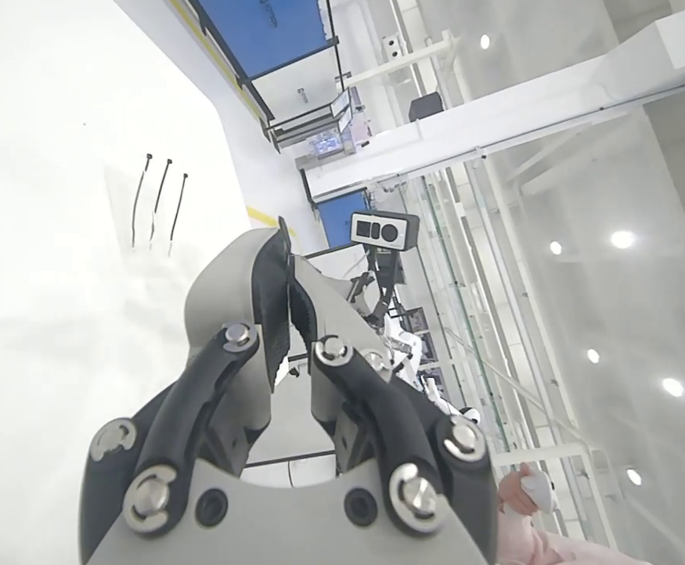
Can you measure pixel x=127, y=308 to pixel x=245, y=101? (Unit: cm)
322.5 cm
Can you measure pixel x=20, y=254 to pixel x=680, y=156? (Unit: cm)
423.2 cm
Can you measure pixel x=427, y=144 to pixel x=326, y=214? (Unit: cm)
150.9 cm
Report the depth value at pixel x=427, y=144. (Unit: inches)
159.8 in
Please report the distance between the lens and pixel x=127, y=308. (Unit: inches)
11.8 in
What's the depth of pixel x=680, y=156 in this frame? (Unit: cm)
312.8 cm
